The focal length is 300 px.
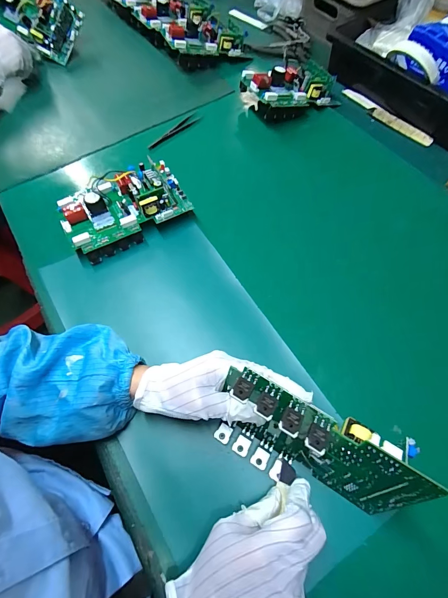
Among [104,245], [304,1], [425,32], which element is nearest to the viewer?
[104,245]

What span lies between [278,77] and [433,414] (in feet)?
2.08

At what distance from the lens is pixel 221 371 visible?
0.28m

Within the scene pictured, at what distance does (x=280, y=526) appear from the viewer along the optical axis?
9.68 inches

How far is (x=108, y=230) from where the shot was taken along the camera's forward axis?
426 mm

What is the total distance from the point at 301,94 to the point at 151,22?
0.38 metres

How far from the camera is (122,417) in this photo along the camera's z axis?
0.32m

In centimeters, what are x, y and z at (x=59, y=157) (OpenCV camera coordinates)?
(-29.6, -25.4, 54.6)

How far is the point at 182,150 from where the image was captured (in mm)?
587

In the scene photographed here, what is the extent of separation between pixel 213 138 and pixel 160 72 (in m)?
0.23

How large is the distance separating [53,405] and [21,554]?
126 mm

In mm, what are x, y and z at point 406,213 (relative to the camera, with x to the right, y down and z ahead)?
(341, -160, 567)

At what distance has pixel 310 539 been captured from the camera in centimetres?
24.8

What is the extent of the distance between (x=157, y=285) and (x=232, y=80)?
19.56 inches

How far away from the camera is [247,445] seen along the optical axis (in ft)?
1.04

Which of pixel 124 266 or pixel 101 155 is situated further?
pixel 101 155

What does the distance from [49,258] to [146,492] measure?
0.34m

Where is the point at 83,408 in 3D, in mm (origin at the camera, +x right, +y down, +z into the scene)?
(-131, 102, 284)

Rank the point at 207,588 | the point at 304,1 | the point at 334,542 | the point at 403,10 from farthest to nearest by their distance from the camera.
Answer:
the point at 304,1, the point at 403,10, the point at 334,542, the point at 207,588

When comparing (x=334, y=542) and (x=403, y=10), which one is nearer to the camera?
(x=334, y=542)

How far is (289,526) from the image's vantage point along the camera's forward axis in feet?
0.80

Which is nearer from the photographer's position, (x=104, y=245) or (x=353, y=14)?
(x=104, y=245)

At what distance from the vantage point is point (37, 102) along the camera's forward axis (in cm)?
61.0
